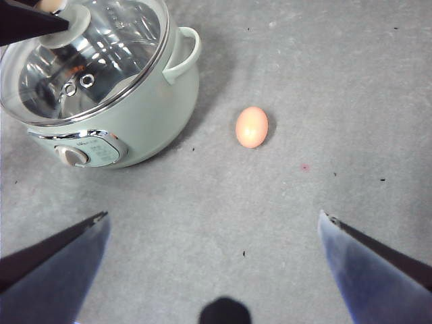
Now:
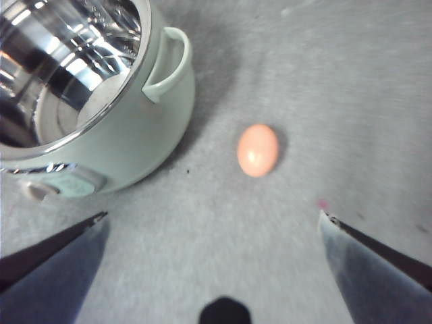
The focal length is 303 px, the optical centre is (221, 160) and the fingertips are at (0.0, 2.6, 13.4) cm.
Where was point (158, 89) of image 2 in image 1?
[175, 71]
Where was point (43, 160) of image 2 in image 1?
[76, 127]
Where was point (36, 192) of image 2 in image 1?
[70, 158]
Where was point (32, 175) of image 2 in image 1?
[68, 140]
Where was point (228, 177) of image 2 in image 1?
[227, 151]
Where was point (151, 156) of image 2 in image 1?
[164, 133]
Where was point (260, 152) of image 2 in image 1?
[254, 128]
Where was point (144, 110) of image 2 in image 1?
[162, 90]
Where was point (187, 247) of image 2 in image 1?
[194, 206]
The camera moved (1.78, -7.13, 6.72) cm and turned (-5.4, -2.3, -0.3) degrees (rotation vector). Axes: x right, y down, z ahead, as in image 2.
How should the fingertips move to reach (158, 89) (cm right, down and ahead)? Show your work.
In image 1: (175, 71)
Lens distortion: small
Without the rotation = (175, 71) rotated by (5.4, 2.3, 0.3) degrees = (187, 39)
Parallax in y = 39 - 89 = -50 px
Pixels from centre = 39 - 160 = -121 px
Depth = (focal length * move down - pixels from centre * move ahead) / parallax = (303 * (-7.13) - (-121) * 6.72) / (-50) = (-2160.39 - (-813.12)) / (-50) = -1347.27 / (-50) = 26.9 cm
Right of the camera = (x - centre x) * depth / focal length = (158 - 221) * 26.9 / 303 = -5.6 cm
Down from the camera = (y - centre y) * depth / focal length = (89 - 160) * 26.9 / 303 = -6.3 cm
Offset = (right, down, depth) - fingertips = (-5.6, -6.3, 26.9) - (0.0, 2.6, 13.4) = (-5.6, -8.9, 13.5) cm
Between the fingers? no
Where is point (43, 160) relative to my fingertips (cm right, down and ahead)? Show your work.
In image 1: (76, 127)
Lens distortion: small
Without the rotation = (76, 127) rotated by (5.4, 2.3, 0.3) degrees = (89, 98)
Parallax in y = 98 - 160 = -62 px
Pixels from centre = 98 - 160 = -62 px
Depth = (focal length * move down - pixels from centre * move ahead) / parallax = (303 * (-7.13) - (-62) * 6.72) / (-62) = (-2160.39 - (-416.64)) / (-62) = -1743.75 / (-62) = 28.1 cm
Right of the camera ~ -16.3 cm
Down from the camera ~ -0.1 cm
Offset = (right, down, depth) - fingertips = (-16.3, -0.1, 28.1) - (0.0, 2.6, 13.4) = (-16.3, -2.7, 14.7) cm
Between the fingers? no
